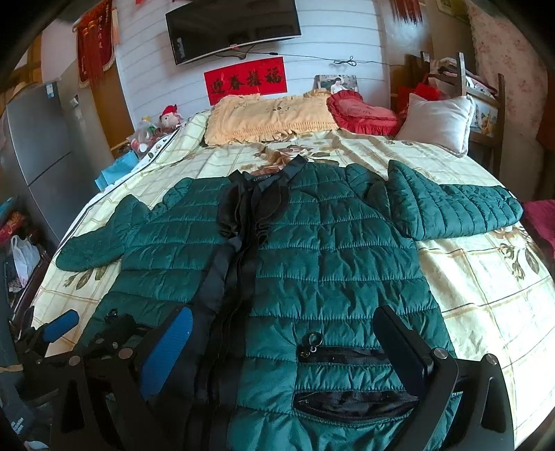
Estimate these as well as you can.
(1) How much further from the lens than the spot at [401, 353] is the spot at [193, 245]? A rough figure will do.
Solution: About 0.22 m.
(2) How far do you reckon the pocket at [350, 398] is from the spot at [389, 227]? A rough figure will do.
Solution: The distance is about 0.22 m.
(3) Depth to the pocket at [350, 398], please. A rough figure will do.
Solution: 0.13 m or so.
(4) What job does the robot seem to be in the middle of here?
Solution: Folding or laying out a jacket
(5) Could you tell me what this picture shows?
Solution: A dark green quilted jacket is spread out on a bed with a patterned light-coloured sheet, with black robot grippers in the foreground and a TV on the wall behind.
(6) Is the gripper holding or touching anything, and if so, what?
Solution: It doesn't appear to be holding anything
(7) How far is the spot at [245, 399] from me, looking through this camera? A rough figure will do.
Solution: Maybe 0.14 m.
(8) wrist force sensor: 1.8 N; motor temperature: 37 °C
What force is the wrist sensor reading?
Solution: 1.8 N
